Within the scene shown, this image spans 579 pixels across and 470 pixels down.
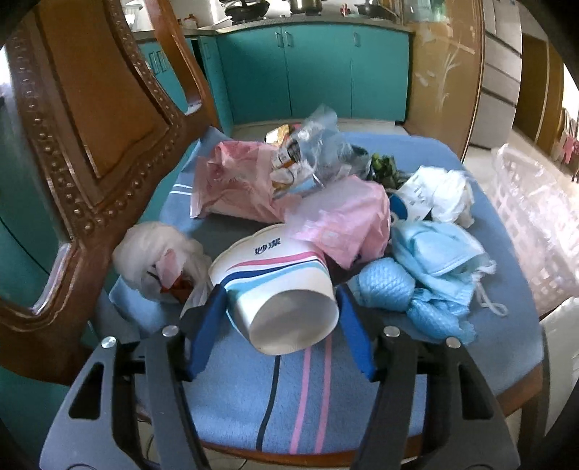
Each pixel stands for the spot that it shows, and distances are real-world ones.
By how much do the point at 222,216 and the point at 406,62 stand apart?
5.283 ft

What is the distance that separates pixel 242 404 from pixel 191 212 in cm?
20.8

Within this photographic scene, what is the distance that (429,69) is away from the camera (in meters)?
0.807

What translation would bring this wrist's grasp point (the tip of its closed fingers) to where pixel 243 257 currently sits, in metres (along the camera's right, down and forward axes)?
(-0.023, -0.019, 0.010)

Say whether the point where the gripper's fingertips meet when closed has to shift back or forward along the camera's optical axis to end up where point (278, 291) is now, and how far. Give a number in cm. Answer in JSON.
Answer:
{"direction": "back", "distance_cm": 3.3}

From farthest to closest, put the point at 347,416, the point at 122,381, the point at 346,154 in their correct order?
the point at 346,154
the point at 347,416
the point at 122,381

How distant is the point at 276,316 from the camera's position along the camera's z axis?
102 mm

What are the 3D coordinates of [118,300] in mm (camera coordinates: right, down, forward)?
(-164, 68, 174)

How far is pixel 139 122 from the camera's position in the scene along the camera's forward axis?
0.564 feet

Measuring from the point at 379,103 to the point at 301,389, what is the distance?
5.446 ft

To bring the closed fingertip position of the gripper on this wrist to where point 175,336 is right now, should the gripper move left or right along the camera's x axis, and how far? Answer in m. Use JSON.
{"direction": "left", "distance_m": 0.039}

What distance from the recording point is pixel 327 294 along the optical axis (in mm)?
103

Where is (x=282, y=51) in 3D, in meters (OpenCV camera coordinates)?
(0.011, -1.139, 1.047)

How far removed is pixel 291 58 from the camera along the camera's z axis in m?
1.084

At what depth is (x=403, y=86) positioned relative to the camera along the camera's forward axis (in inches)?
43.64

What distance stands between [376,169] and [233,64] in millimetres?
1427

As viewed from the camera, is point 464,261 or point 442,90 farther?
point 442,90

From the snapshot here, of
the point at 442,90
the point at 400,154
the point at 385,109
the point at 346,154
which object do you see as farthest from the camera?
the point at 385,109

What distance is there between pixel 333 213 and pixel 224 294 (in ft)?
0.266

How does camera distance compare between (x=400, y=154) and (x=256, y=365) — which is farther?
(x=400, y=154)

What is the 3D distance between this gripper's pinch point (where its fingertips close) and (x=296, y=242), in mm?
33

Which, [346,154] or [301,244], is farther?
[346,154]

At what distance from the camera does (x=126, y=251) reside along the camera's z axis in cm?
13.6

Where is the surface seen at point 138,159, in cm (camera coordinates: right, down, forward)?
(-13.6, -7.1, 17.4)

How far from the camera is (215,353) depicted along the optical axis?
0.140 meters

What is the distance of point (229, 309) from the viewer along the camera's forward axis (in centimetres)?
11.2

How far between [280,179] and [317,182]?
43mm
